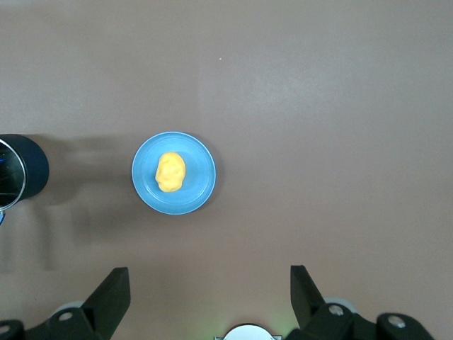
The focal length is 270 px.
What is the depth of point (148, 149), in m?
0.651
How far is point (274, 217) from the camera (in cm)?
68.6
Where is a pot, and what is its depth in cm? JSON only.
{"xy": [22, 173], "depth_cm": 63.0}
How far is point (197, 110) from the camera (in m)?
0.643
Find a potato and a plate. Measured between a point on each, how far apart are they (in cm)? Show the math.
Potato: at (170, 172), depth ≈ 60.6 cm
Plate: at (199, 192), depth ≈ 66.4 cm
Gap in the image plane ≈ 7.5 cm
Depth gap = 66.4 - 60.6 = 5.8 cm
Straight-line distance = √(gap in the image plane² + depth gap²) = √(7.5² + 5.8²) = 9.5 cm
